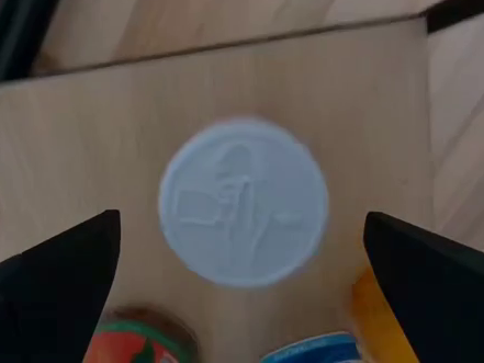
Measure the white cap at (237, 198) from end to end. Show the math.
Actual size: about 3.8 cm
Opposite edges: (184, 145), (303, 263)
Apparent size = sqrt((303 - 184)^2 + (263 - 145)^2) = 168 px
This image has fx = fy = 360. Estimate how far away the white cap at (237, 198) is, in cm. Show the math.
Distance = focal length * actual size / apparent size = 360 * 3.8 / 168 = 8.1 cm
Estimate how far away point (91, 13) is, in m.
0.19
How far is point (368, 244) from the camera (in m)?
0.11
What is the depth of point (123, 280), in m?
0.17
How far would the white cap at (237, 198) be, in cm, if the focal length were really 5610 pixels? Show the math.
Distance = focal length * actual size / apparent size = 5610 * 3.8 / 168 = 126.9 cm
